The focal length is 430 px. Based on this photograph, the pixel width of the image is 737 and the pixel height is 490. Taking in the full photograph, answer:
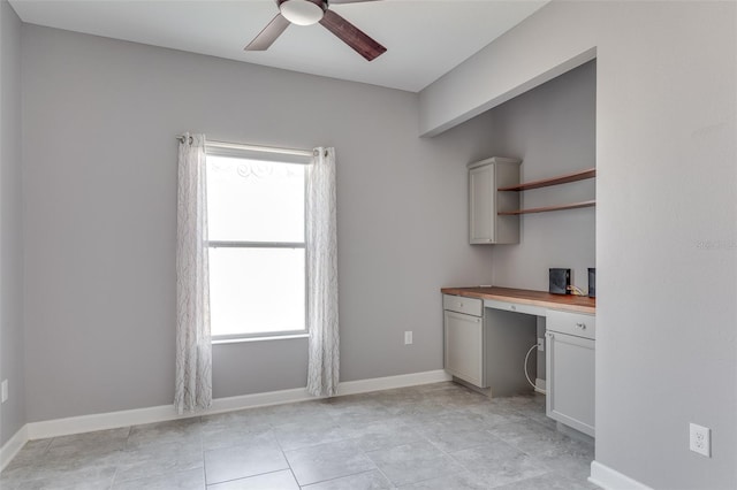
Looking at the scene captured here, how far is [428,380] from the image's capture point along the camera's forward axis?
405 centimetres

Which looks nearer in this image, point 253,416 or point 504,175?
point 253,416

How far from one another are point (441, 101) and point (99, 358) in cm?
331

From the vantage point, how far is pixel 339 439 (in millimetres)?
2793

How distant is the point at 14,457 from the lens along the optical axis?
254 cm

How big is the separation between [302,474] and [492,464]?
108 cm

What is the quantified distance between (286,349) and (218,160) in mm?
1615

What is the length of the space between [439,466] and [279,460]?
36.5 inches

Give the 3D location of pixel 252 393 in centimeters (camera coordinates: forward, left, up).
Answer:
(340, 92, -119)

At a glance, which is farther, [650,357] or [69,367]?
[69,367]

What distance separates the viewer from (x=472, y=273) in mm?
4305

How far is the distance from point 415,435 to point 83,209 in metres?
2.74

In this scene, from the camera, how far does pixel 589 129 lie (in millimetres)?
3363

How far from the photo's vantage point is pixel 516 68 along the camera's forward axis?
111 inches

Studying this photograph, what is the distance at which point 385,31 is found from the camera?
2945 millimetres

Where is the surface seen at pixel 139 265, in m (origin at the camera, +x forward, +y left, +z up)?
(3.10, 1.65, -0.15)

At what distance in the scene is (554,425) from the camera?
3000 mm

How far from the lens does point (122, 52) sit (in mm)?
3078

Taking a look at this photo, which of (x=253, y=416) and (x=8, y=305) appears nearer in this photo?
(x=8, y=305)

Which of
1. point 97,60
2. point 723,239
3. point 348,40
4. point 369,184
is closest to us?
point 723,239

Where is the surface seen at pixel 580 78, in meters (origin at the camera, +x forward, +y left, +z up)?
(3.44, -1.71, 1.34)

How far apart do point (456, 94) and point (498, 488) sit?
279cm

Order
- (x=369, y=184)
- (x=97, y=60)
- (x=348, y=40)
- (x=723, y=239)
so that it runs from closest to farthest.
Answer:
(x=723, y=239) → (x=348, y=40) → (x=97, y=60) → (x=369, y=184)
